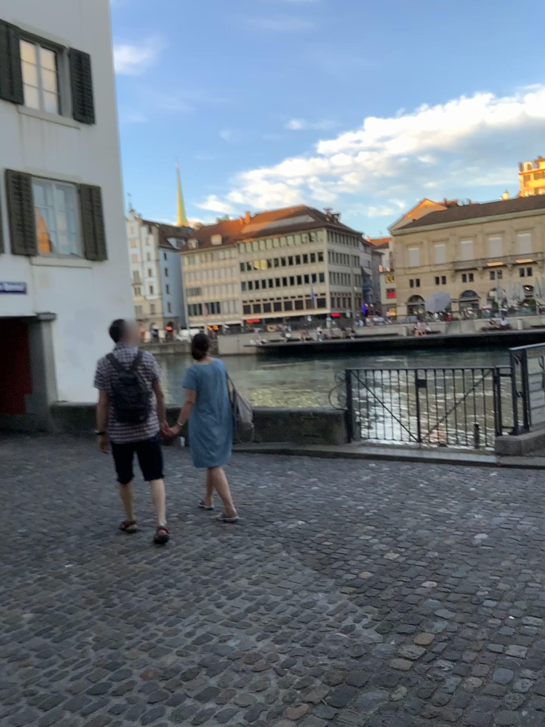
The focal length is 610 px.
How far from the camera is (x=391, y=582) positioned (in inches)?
139

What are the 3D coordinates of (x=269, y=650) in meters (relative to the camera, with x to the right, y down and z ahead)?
(-0.01, 1.36, 2.81)

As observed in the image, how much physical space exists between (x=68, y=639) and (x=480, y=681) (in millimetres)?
1951

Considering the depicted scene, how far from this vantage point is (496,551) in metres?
3.96

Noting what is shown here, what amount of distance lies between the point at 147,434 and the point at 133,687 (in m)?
2.24

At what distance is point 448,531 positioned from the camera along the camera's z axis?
4438mm

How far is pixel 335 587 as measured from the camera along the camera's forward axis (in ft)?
11.5

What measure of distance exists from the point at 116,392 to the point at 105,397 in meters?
0.11

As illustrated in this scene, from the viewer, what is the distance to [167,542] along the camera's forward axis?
4.50m

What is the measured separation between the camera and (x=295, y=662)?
270 cm

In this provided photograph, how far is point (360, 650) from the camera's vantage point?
2768 mm

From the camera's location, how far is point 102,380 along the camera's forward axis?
4.57m

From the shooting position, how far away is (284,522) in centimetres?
490

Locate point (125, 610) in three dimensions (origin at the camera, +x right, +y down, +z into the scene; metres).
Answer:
(-0.80, 1.40, 3.34)

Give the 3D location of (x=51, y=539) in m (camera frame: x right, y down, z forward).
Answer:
(-1.72, 1.43, 4.74)

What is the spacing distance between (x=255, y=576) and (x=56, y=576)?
130cm
